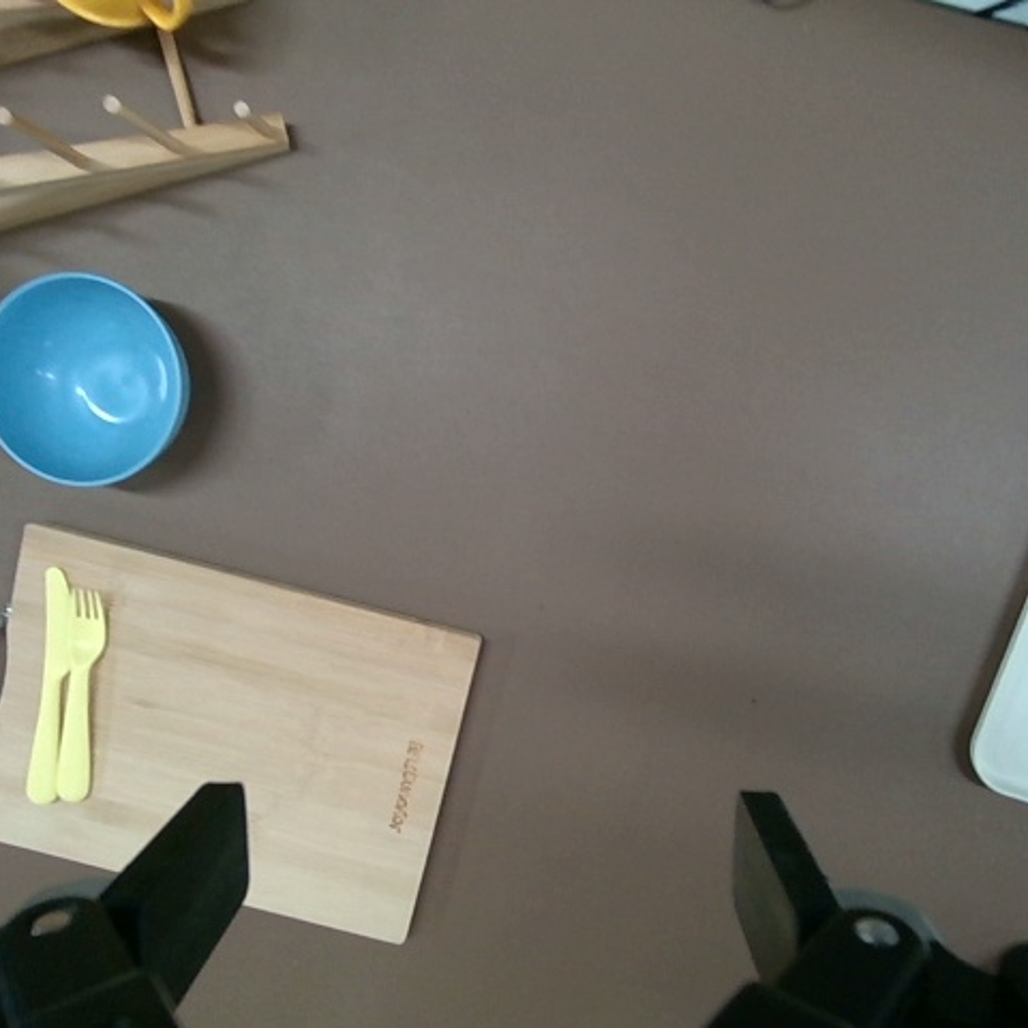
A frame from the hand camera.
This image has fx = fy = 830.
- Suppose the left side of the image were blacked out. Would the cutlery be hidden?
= yes
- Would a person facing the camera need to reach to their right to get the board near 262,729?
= yes
